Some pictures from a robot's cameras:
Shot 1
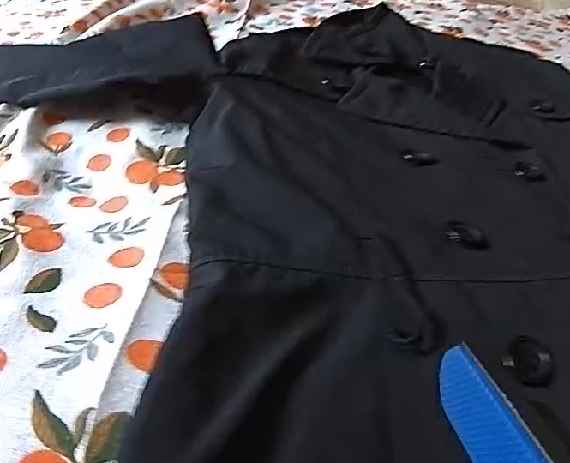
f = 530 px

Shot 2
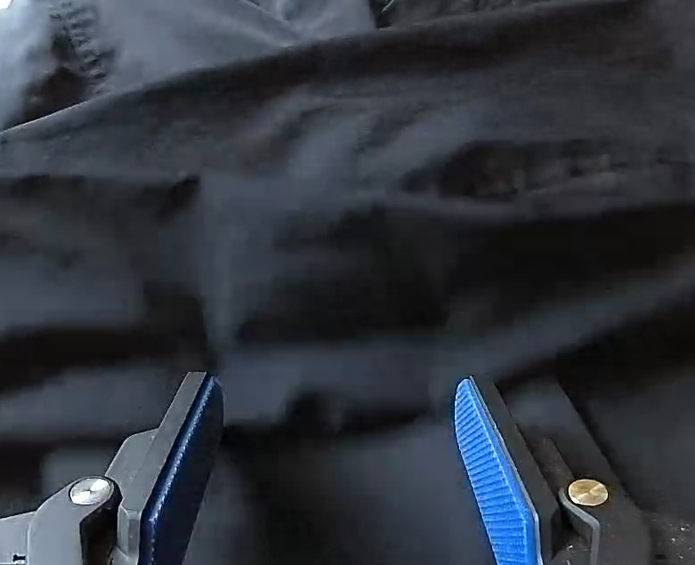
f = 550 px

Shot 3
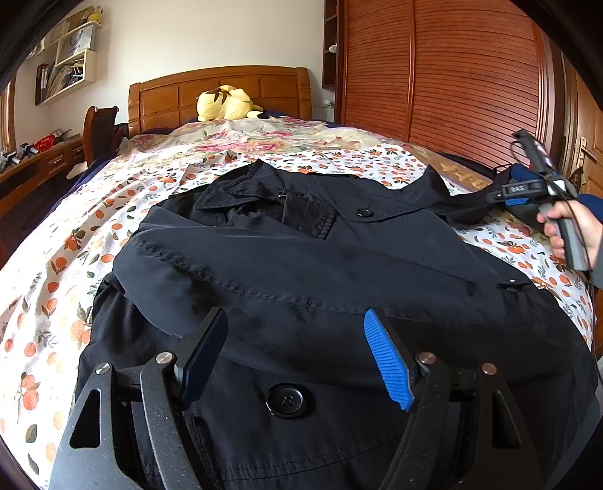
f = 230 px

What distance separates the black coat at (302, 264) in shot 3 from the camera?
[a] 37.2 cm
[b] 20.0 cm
b
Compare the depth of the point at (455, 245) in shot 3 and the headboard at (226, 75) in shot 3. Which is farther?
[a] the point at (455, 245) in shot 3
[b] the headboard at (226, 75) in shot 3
b
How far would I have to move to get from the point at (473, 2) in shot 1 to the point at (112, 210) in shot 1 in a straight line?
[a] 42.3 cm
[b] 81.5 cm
b
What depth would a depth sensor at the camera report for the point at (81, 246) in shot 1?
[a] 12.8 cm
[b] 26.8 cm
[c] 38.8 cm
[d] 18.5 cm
b
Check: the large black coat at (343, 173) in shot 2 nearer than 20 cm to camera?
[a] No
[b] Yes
b
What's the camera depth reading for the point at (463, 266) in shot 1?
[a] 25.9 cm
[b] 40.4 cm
a
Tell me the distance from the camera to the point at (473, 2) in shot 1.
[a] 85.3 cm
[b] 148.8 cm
a
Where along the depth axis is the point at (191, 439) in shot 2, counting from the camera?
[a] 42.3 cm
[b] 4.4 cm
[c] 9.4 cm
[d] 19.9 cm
c
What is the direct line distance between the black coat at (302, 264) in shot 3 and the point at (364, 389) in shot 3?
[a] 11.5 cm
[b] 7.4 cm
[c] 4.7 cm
a
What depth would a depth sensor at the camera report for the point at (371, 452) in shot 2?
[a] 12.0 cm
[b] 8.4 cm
a
